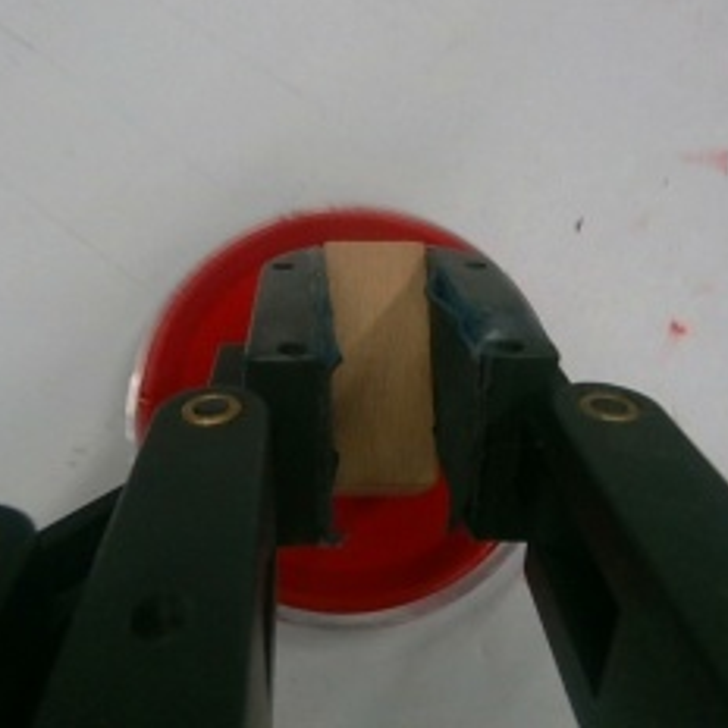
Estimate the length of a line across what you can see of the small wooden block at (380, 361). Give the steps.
Physical size ≈ 3.8 cm
Edge pixels: (374, 244), (387, 494)
Size in pixels = √((387 − 374)² + (494 − 244)²) = 250 px
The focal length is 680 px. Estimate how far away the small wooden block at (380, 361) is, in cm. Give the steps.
Distance from the camera = focal length × physical size ÷ size in pixels = 680 × 3.8 ÷ 250 = 10.3 cm
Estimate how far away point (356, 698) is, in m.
0.122
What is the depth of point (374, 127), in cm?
15.8
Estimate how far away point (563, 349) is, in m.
0.141
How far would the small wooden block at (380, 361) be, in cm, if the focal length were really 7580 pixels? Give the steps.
Distance from the camera = focal length × physical size ÷ size in pixels = 7580 × 3.8 ÷ 250 = 115.2 cm
